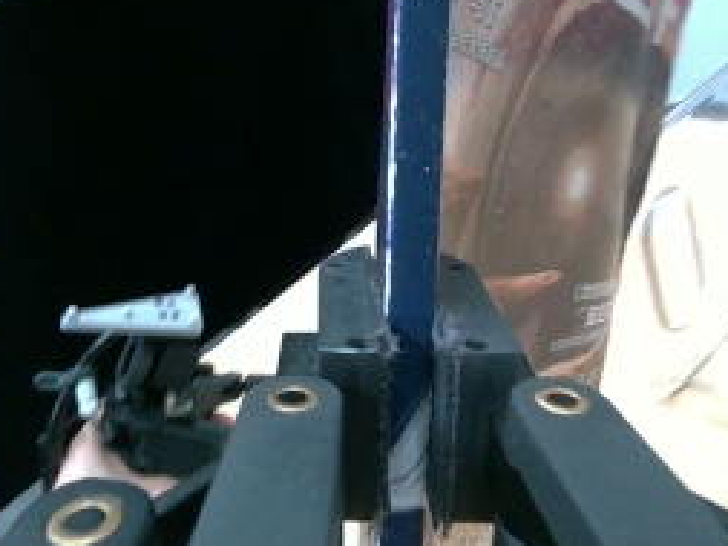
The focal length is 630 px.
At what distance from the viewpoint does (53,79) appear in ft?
3.92

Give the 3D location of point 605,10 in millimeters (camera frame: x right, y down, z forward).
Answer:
(63, -69, 163)

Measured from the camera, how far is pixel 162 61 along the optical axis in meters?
1.32

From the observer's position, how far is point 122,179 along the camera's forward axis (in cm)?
132.7

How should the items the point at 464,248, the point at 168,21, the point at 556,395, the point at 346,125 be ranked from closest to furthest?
the point at 556,395
the point at 464,248
the point at 168,21
the point at 346,125

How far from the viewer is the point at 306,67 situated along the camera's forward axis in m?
1.54

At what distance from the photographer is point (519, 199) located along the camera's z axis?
6.43 inches

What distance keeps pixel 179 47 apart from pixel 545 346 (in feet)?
4.42

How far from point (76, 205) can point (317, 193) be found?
1.980 ft

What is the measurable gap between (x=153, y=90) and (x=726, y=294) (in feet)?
4.03

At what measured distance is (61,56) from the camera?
1194 mm

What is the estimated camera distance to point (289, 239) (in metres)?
1.62

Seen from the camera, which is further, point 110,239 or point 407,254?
point 110,239

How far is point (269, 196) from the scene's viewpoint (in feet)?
5.09

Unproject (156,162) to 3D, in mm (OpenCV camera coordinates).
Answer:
(-461, -246, 1364)

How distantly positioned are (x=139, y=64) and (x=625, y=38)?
1303 millimetres

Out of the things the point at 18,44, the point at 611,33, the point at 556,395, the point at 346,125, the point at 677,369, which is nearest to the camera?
the point at 556,395

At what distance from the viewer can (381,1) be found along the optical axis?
5.243 feet

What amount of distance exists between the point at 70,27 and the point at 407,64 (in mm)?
1333

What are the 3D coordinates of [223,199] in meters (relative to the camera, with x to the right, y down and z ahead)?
(-0.338, -0.176, 1.479)

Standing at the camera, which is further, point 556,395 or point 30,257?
point 30,257

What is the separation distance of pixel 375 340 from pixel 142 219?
1390 millimetres

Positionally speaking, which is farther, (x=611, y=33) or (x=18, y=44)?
(x=18, y=44)
